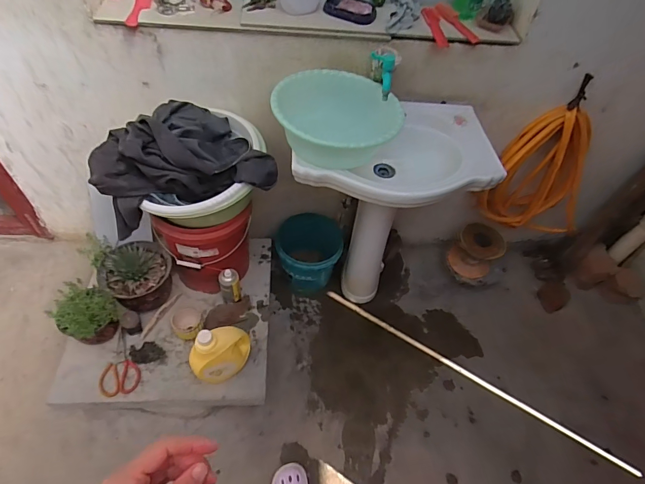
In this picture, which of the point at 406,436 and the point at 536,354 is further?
the point at 536,354

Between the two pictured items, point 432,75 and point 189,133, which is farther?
point 432,75

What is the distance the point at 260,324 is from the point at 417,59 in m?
1.01

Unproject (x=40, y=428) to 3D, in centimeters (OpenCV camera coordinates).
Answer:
(-94.6, 62.5, 129.6)

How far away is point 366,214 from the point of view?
133.9 cm

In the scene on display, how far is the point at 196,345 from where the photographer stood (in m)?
1.08

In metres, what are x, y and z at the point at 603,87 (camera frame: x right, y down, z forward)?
(0.890, -0.489, 1.224)

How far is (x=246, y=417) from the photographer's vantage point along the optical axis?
4.443 ft

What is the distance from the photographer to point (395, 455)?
1327 mm

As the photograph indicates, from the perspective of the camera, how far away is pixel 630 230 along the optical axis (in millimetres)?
1628

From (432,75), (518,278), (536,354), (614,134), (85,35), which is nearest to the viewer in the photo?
(85,35)

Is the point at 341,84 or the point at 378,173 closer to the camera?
the point at 341,84

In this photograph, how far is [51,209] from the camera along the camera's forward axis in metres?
1.59

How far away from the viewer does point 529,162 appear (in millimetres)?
1372

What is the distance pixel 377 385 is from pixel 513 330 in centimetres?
66.1

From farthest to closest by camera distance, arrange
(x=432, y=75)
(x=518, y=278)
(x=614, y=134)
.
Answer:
(x=518, y=278) → (x=614, y=134) → (x=432, y=75)

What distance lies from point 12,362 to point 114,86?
3.546 ft

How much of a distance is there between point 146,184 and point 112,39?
0.42 m

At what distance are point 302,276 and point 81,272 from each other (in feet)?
3.32

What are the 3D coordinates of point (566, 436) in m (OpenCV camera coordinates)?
(0.896, 0.714, 1.419)

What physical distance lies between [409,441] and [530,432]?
1.470 ft

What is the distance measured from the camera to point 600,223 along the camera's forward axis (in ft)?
5.38

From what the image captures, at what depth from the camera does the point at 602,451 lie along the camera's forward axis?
4.592ft
